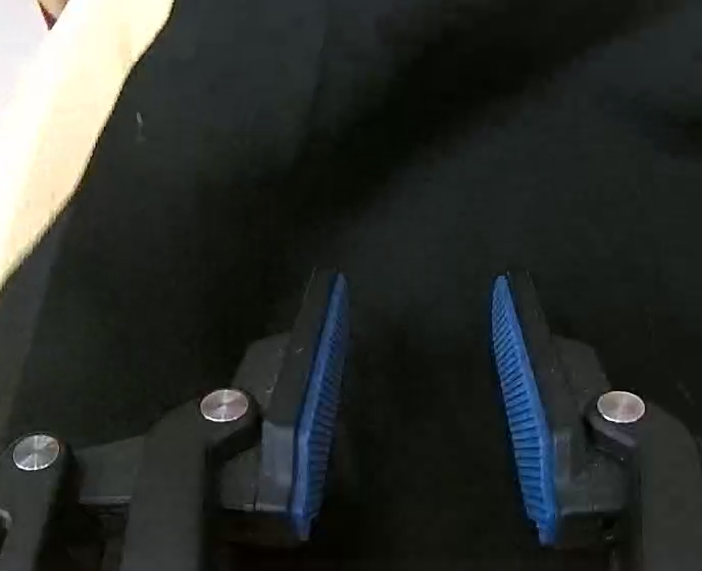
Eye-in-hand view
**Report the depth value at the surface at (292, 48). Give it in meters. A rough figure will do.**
about 0.15 m

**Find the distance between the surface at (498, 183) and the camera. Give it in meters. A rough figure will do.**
about 0.15 m

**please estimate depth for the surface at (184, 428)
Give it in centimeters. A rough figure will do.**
about 8 cm

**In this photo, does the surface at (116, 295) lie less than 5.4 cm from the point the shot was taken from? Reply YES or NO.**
NO

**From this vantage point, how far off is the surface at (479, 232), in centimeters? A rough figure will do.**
about 15 cm

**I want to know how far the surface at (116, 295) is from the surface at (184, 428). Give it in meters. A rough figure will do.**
about 0.06 m

